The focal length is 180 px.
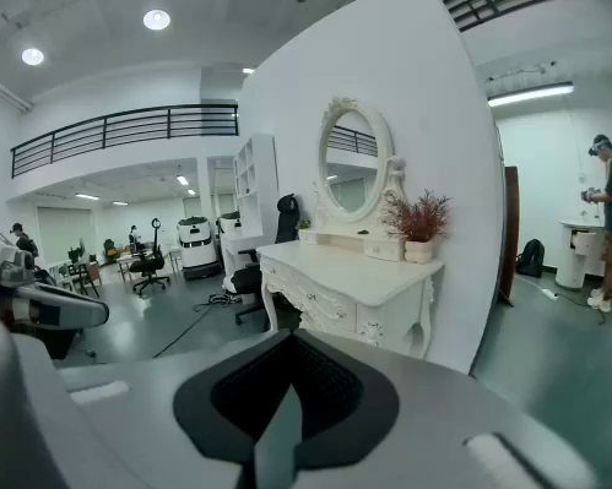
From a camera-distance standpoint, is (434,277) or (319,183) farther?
(319,183)

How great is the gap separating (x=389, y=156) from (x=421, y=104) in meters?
0.249

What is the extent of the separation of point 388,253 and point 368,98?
74.3cm

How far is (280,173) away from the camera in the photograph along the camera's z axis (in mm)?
1899

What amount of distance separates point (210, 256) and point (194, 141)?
2.467 metres

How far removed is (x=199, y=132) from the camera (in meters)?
3.244

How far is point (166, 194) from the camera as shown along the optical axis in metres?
4.143

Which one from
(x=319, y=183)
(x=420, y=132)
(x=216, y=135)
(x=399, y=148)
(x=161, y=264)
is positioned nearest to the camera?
(x=420, y=132)

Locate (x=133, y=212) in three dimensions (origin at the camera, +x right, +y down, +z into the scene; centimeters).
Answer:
(-475.6, -86.6, 387.7)

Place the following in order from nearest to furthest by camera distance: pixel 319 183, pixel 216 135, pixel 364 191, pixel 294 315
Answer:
pixel 364 191 < pixel 319 183 < pixel 294 315 < pixel 216 135

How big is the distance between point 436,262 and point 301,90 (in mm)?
1516

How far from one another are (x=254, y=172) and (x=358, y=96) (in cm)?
137.6

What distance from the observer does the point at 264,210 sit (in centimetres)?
195.4

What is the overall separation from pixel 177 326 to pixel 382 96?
2326mm

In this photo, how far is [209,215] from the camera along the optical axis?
347.1 cm

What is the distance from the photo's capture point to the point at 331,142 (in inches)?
41.04

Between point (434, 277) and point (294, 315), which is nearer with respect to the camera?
point (434, 277)

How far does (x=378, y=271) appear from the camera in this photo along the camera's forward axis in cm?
60.7

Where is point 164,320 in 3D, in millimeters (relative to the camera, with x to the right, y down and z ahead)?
(-1485, 820, 1582)

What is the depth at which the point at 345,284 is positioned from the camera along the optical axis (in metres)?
0.531

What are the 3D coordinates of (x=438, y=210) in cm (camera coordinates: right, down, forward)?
(46.0, -11.7, 56.4)

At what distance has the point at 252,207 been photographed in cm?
228.5

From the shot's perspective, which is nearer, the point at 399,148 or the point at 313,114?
the point at 399,148
